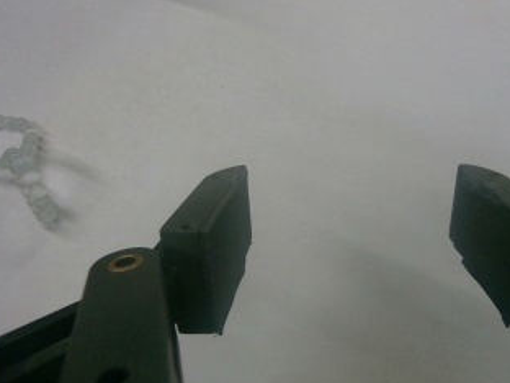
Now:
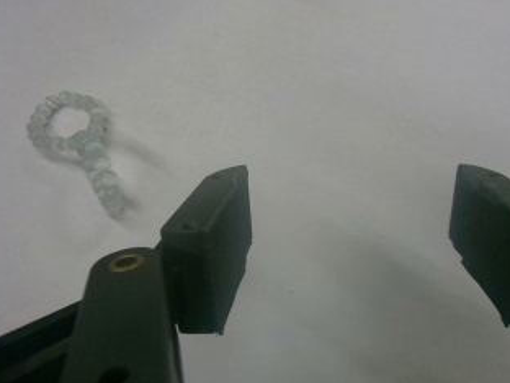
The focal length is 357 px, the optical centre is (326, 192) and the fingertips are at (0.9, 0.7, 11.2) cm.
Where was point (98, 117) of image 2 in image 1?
[33, 136]
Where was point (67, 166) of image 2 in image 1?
[3, 185]
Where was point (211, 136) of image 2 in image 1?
[145, 147]
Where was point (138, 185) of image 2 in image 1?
[73, 197]
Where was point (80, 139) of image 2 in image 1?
[9, 156]
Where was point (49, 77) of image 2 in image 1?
out of view
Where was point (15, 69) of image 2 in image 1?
out of view
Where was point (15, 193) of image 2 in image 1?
out of view
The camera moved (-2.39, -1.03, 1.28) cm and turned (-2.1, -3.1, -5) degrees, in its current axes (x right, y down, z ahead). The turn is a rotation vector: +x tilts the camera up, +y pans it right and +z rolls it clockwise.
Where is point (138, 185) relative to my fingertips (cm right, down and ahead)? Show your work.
Same point in image 1: (73, 197)
Lens distortion: small
Without the rotation = (73, 197) rotated by (2.1, 3.1, 5) degrees = (102, 163)
Disparity in x = 102 - 138 = -36 px
Pixels from centre = 102 - 326 = -224 px
Depth = (focal length * move right - pixels from centre * move ahead) / disparity = (357 * (-2.39) - (-224) * 1.28) / (-36) = (-853.23 - (-286.72)) / (-36) = -566.51 / (-36) = 15.7 cm
Right of the camera = (x - centre x) * depth / focal length = (138 - 326) * 15.7 / 357 = -8.3 cm
Down from the camera = (y - centre y) * depth / focal length = (185 - 192) * 15.7 / 357 = -0.3 cm
Offset = (right, down, depth) - fingertips = (-8.3, -0.3, 15.7) - (0.9, 0.7, 11.2) = (-9.2, -1.0, 4.5) cm
If I closed now, would that point be between the fingertips? no
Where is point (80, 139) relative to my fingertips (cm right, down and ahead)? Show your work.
Same point in image 1: (9, 156)
Lens distortion: small
Without the rotation = (9, 156) rotated by (2.1, 3.1, 5) degrees = (45, 119)
Disparity in x = 45 - 80 = -35 px
Pixels from centre = 45 - 326 = -281 px
Depth = (focal length * move right - pixels from centre * move ahead) / disparity = (357 * (-2.39) - (-281) * 1.28) / (-35) = (-853.23 - (-359.68)) / (-35) = -493.55 / (-35) = 14.1 cm
Right of the camera = (x - centre x) * depth / focal length = (80 - 326) * 14.1 / 357 = -9.7 cm
Down from the camera = (y - centre y) * depth / focal length = (139 - 192) * 14.1 / 357 = -2.1 cm
Offset = (right, down, depth) - fingertips = (-9.7, -2.1, 14.1) - (0.9, 0.7, 11.2) = (-10.6, -2.8, 2.9) cm
If I closed now, would that point be between the fingertips? no
